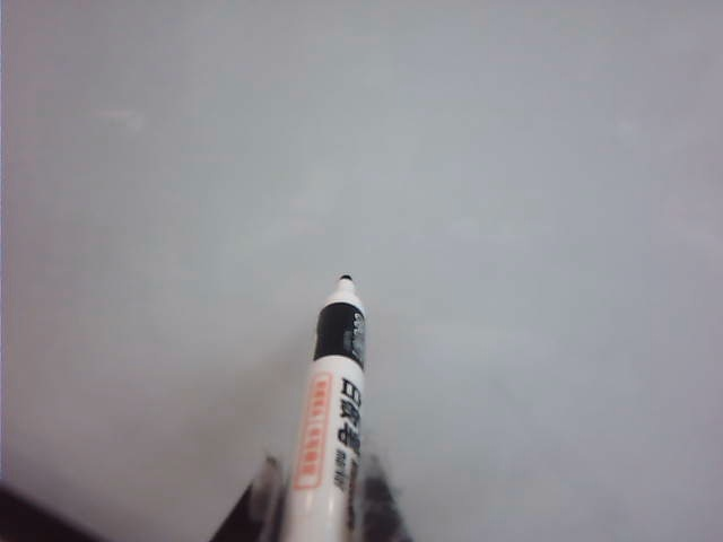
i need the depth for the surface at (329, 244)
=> Roughly 26.0 centimetres
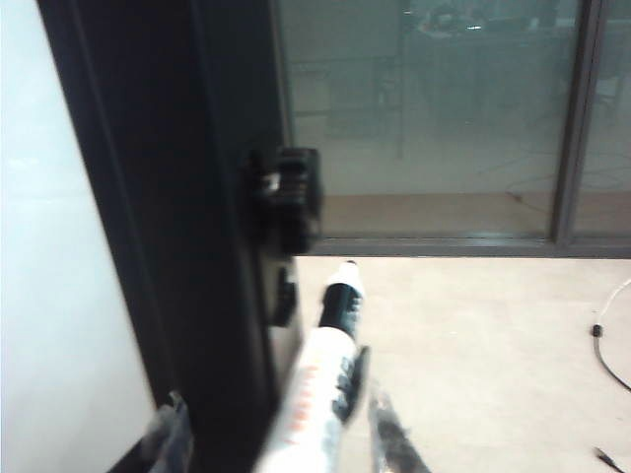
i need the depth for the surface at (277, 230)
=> Roughly 8.7 centimetres
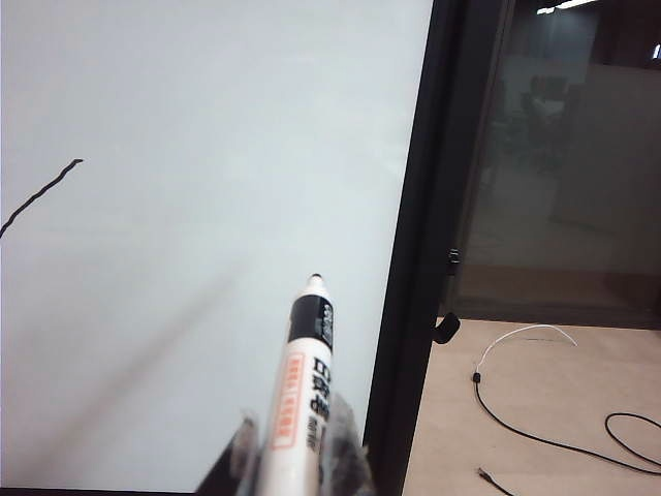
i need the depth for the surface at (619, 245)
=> Roughly 211.9 centimetres
